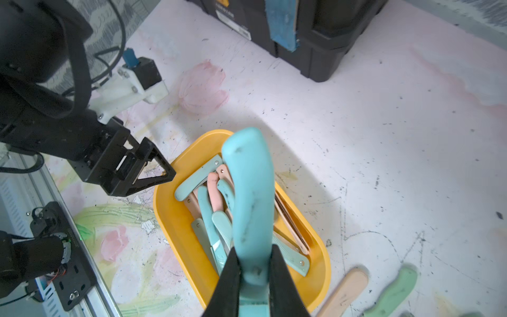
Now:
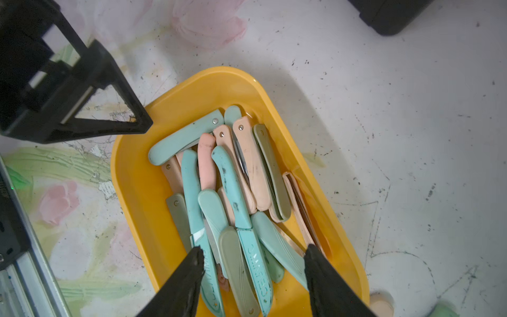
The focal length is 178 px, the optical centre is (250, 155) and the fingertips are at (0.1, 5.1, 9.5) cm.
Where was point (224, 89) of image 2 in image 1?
[219, 141]
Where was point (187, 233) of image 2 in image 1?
[208, 246]
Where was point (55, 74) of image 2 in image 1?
[129, 160]
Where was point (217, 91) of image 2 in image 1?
[215, 143]
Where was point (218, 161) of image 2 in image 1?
[222, 190]
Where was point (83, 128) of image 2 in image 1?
[139, 185]
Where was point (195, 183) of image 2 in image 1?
[209, 208]
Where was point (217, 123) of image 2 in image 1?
[218, 164]
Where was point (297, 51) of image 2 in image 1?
[264, 104]
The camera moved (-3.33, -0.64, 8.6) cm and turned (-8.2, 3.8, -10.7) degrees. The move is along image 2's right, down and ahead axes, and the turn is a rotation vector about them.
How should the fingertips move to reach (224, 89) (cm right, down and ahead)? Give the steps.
Match in image 1: (219, 141)
Lens distortion: small, but non-square pixels can throw off triangulation
Depth ≈ 18.9 cm
Right of the camera ≈ -2.8 cm
Down from the camera ≈ -6.6 cm
Offset = (right, down, depth) - fingertips = (-2.8, -6.6, 18.9) - (0.1, 5.1, 9.5) = (-2.9, -11.7, 9.4) cm
If I closed now, would that point be between the fingertips? no
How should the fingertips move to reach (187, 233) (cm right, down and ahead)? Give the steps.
Match in image 1: (208, 246)
Lens distortion: small, but non-square pixels can throw off triangulation
Depth ≈ 19.4 cm
Right of the camera ≈ -6.9 cm
Down from the camera ≈ 8.0 cm
Offset = (right, down, depth) - fingertips = (-6.9, 8.0, 19.4) - (0.1, 5.1, 9.5) = (-7.0, 2.9, 9.9) cm
If I closed now, would that point be between the fingertips? no
